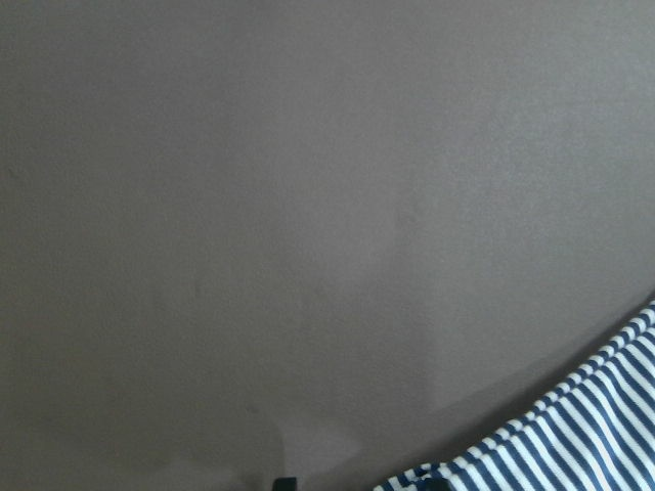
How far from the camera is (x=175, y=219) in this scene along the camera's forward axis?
163 mm

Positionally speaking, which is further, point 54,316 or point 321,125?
point 321,125

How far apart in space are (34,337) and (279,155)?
101mm

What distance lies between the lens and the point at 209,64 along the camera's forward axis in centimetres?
17.0

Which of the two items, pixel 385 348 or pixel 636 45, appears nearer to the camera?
pixel 385 348

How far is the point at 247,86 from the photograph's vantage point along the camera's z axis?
17.1 cm

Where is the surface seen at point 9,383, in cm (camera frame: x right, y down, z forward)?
(-10.1, 4.3, 15.0)

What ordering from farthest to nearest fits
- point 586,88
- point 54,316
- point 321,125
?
1. point 586,88
2. point 321,125
3. point 54,316

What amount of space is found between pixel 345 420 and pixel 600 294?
4.44 inches

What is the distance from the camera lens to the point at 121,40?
0.541 ft

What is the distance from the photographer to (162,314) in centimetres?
16.0

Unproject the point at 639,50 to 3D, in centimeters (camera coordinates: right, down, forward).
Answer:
(13.3, -8.5, 20.2)

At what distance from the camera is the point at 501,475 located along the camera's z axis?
0.17m

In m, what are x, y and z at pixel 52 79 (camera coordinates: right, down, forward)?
(-0.093, -0.057, 0.160)

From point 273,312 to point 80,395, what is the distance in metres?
0.07

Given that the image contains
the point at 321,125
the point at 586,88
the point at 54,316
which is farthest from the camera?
the point at 586,88

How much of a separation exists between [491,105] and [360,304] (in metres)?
0.09

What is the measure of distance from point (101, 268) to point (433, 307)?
0.12 meters

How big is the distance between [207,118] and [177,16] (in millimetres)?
38

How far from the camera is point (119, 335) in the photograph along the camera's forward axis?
15.7 centimetres

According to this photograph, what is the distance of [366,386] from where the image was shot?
6.70 inches

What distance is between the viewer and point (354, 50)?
17.9 cm

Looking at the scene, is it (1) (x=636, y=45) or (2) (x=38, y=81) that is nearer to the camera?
(2) (x=38, y=81)
